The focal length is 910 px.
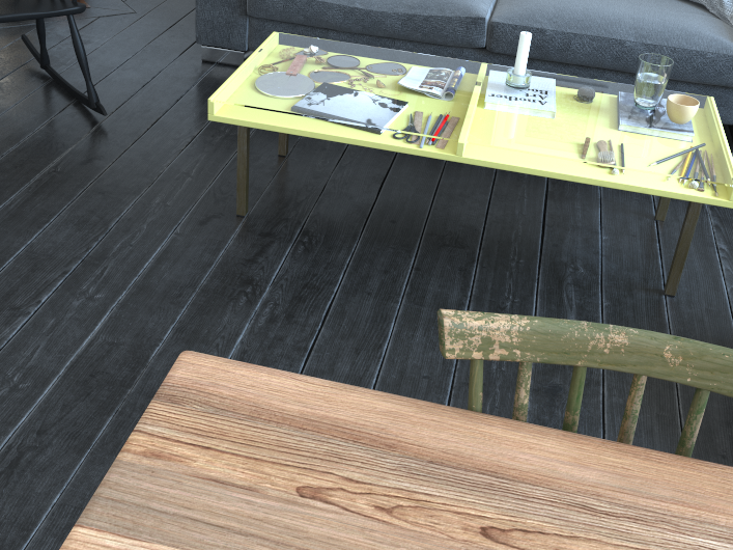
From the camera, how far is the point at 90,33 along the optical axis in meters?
3.90

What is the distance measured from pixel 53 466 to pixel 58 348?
38 centimetres

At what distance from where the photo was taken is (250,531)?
2.90 feet

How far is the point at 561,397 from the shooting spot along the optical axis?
218 cm

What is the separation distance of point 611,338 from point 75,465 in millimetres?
1249

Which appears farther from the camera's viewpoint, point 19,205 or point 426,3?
point 426,3

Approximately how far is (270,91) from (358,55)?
180 centimetres

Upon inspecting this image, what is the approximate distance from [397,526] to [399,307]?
1552 mm

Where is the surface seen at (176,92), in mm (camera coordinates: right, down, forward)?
(-729, -698, 3443)

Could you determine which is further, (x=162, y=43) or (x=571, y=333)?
(x=162, y=43)

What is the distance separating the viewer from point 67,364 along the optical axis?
2.12m

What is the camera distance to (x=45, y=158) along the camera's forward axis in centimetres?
293

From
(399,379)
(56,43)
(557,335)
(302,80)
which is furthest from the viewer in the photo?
(302,80)

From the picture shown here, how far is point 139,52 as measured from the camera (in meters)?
3.76

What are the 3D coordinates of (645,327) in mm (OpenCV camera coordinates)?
(730, 134, 2434)

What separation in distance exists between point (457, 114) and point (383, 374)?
10146 mm

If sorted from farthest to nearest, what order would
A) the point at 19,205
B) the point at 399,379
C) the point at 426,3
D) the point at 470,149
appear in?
the point at 426,3
the point at 19,205
the point at 470,149
the point at 399,379

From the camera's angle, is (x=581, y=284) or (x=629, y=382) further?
(x=581, y=284)

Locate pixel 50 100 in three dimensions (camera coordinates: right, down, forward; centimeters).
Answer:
(-117, -64, 330)

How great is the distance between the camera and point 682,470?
3.26 ft

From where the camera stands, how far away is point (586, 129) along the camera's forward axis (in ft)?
39.2

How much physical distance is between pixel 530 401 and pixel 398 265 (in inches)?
23.7

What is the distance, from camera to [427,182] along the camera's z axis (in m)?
3.01
